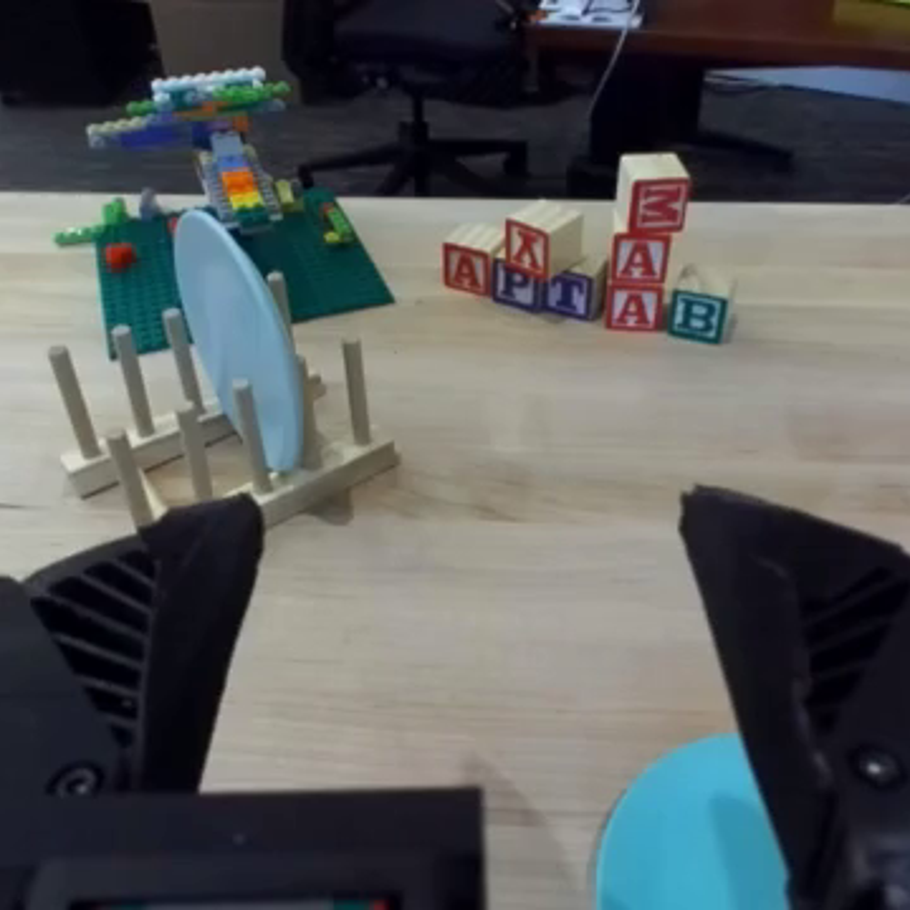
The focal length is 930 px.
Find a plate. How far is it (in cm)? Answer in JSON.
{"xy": [228, 302], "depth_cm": 36.5}
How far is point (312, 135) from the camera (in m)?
2.923
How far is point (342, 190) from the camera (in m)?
2.530
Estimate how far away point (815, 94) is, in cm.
305.5
